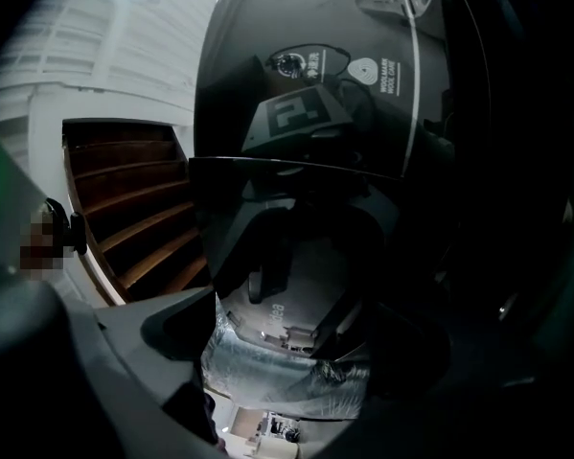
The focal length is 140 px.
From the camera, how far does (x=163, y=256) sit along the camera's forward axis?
3.063 feet

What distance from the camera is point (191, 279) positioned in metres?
1.071

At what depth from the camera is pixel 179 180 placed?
1369 millimetres

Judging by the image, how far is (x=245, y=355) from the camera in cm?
33.9

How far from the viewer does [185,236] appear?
1.230 meters

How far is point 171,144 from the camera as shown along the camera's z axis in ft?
4.123

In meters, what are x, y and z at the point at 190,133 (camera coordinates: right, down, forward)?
(-1.181, -1.161, 1.357)

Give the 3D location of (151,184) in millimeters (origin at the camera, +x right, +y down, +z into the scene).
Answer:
(-1306, -423, 1051)

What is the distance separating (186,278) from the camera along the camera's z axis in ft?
3.496

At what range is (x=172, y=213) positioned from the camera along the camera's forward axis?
1.126m

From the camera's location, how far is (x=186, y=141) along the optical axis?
136.4 cm
